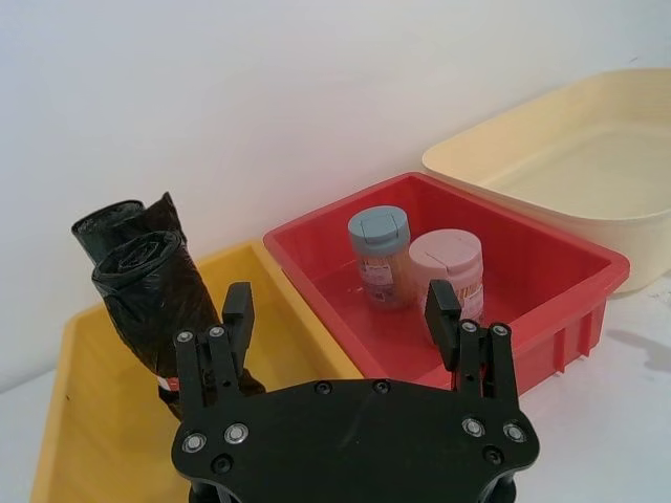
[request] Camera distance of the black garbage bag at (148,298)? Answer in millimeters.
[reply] The depth is 192 millimeters.
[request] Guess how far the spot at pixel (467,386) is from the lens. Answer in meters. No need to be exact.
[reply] About 0.14 meters.
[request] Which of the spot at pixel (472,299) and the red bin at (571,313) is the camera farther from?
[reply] The more distant is the spot at pixel (472,299).
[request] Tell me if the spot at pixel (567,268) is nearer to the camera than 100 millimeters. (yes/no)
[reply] No
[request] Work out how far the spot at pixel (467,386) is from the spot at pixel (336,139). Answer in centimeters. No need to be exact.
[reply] It's about 33 centimeters.
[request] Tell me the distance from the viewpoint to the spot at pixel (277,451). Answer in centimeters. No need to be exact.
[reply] About 10 centimeters from the camera.
